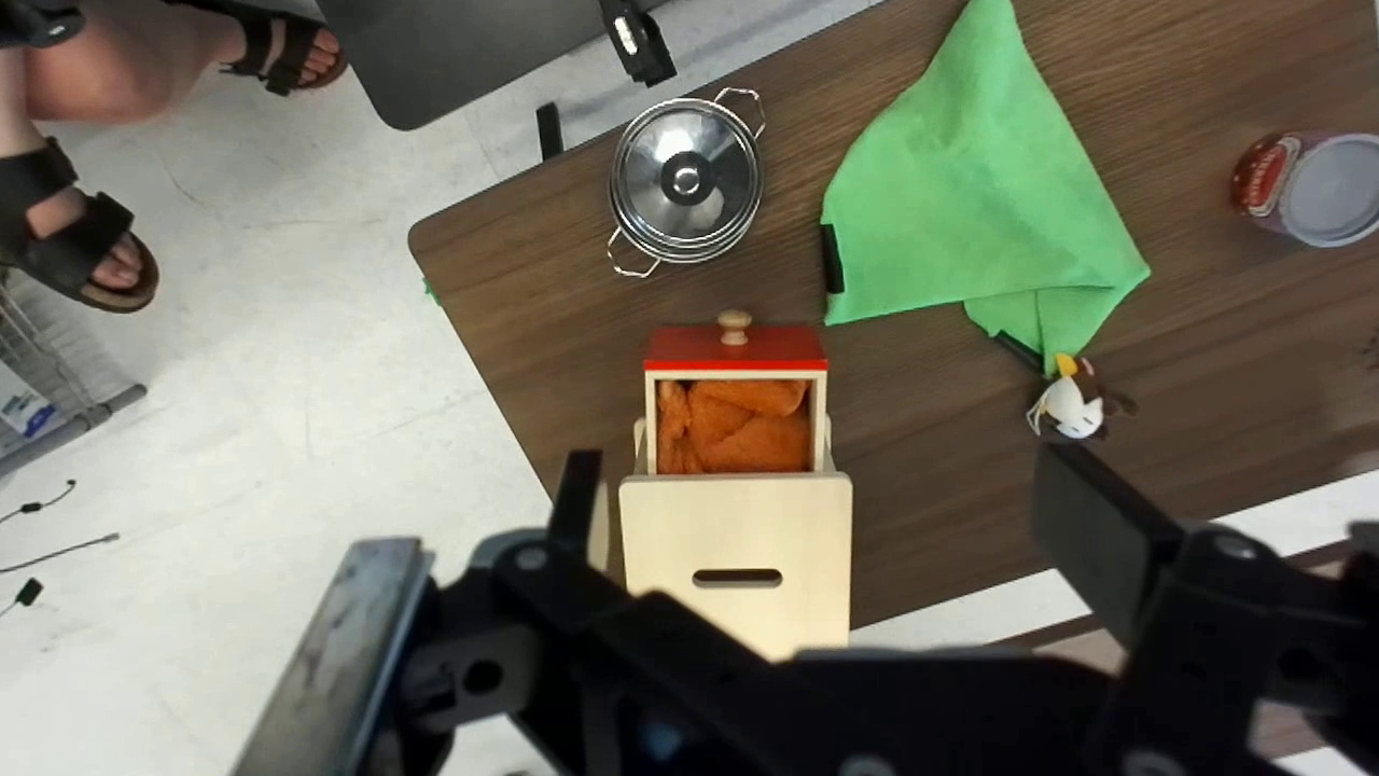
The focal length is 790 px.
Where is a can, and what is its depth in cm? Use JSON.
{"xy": [1320, 189], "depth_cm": 46.4}
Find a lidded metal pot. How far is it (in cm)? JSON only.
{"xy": [686, 183], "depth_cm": 52.4}
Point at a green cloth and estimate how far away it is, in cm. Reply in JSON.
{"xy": [971, 204], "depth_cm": 50.3}
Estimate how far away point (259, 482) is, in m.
1.566
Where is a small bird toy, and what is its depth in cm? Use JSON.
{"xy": [1071, 404], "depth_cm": 52.2}
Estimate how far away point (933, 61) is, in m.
0.493
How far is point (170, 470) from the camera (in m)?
1.565
